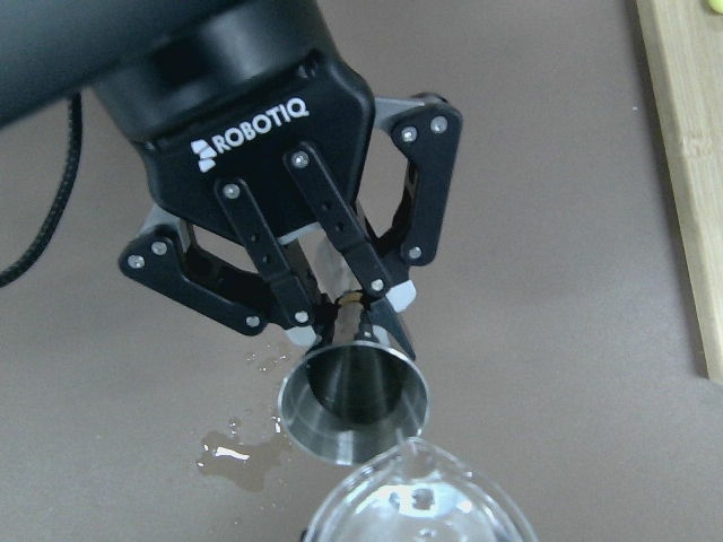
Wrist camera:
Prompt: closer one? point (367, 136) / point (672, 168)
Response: point (367, 136)

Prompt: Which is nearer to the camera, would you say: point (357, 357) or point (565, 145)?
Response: point (357, 357)

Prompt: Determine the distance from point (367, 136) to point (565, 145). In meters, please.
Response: 0.220

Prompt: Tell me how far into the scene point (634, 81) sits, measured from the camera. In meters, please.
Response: 0.316

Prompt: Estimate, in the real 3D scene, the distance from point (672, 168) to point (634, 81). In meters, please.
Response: 0.058

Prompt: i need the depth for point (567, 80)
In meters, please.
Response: 0.319

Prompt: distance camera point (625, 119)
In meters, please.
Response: 0.318

